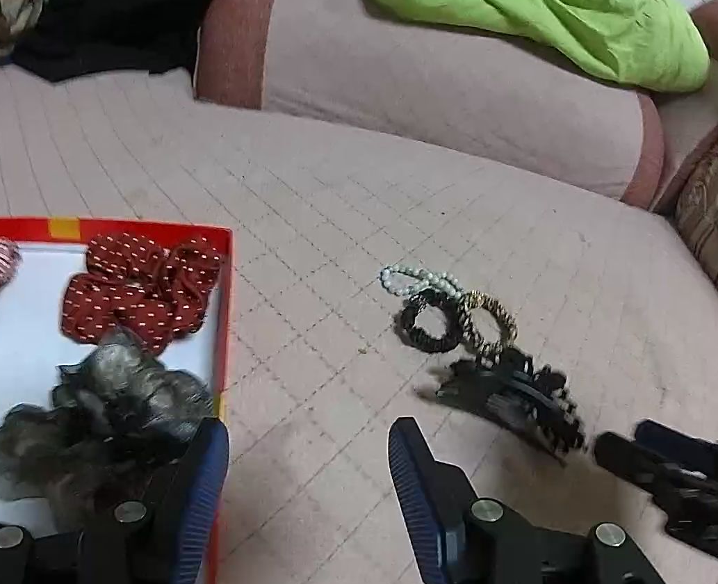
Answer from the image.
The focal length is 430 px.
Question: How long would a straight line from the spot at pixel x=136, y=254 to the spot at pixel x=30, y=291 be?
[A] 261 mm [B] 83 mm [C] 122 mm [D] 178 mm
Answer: [B] 83 mm

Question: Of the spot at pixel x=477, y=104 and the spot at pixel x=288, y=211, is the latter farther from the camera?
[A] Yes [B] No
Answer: [B] No

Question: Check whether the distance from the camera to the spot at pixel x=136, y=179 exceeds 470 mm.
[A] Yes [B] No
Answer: [B] No

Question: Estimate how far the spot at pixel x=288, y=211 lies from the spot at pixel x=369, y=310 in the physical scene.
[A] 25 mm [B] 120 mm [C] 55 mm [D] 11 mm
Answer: [B] 120 mm

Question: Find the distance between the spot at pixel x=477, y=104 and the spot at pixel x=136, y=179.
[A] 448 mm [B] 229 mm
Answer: [A] 448 mm

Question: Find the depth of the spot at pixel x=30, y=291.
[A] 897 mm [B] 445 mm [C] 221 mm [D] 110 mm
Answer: [C] 221 mm

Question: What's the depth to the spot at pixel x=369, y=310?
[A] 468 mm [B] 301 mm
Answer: [B] 301 mm

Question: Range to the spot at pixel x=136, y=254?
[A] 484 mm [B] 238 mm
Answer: [B] 238 mm

